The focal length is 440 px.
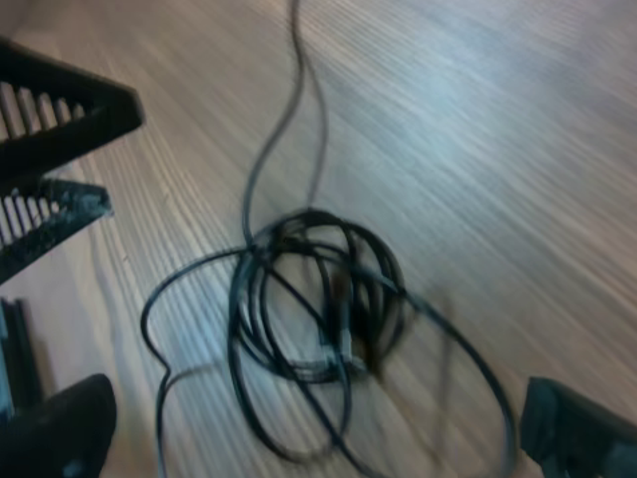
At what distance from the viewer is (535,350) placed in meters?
0.169

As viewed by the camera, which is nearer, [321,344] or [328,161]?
[321,344]

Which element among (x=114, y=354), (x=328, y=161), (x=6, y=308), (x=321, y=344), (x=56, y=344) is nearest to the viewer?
(x=321, y=344)

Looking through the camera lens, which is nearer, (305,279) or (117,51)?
(305,279)

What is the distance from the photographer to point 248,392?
245 millimetres

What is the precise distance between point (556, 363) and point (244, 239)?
180 mm

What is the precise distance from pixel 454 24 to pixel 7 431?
235mm

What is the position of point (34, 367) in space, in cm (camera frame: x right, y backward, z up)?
(-25.0, -38.2, -11.3)

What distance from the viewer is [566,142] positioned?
0.582 feet

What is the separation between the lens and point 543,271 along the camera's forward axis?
0.567 ft

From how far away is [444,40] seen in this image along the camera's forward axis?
0.718ft

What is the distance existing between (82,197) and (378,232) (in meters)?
0.157

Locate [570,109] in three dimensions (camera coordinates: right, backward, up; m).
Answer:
(0.106, -0.179, 0.054)

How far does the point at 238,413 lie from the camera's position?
0.246m

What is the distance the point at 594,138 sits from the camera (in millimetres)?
172

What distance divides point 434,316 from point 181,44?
0.301m

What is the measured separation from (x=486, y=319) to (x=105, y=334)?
0.931ft

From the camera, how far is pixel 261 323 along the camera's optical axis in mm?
249

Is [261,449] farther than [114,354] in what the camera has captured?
No

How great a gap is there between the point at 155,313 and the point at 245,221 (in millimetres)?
99

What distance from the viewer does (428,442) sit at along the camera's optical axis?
184 mm

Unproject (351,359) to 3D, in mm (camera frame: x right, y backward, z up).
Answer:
(16, -212, -59)

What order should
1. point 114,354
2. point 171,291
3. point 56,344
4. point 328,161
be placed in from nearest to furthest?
point 328,161 → point 171,291 → point 114,354 → point 56,344
